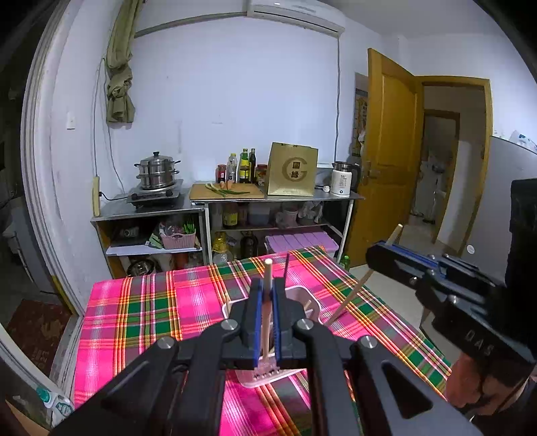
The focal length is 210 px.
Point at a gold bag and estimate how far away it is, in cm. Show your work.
Location: (291, 171)
Endpoints: (288, 195), (295, 144)
Apparent size = sqrt((295 - 288)^2 + (195 - 144)^2) = 51 px
Actual size ≈ 31.4 cm
Distance = focal length * actual size / apparent size = 210 * 31.4 / 51 = 129.3 cm
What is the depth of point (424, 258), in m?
0.110
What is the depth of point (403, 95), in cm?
118.5
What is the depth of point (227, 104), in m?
1.300
